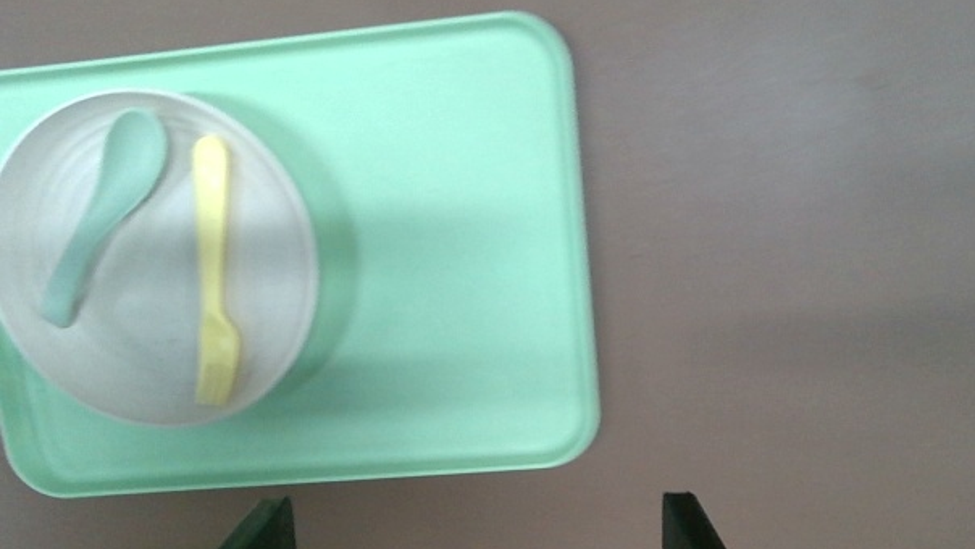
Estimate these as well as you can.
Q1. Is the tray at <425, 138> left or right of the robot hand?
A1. left

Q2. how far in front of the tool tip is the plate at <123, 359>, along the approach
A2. 225 millimetres

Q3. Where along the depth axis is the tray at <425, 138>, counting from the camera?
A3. 363 millimetres

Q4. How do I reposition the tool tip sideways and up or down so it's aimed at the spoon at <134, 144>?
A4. left by 209 millimetres, then up by 113 millimetres

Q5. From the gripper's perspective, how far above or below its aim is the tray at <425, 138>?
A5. up by 117 millimetres

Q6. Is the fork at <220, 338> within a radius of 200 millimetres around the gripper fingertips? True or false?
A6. false

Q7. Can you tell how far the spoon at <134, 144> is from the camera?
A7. 355 millimetres

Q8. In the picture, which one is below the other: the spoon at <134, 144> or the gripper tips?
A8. the gripper tips

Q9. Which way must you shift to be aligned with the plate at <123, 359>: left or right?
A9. left

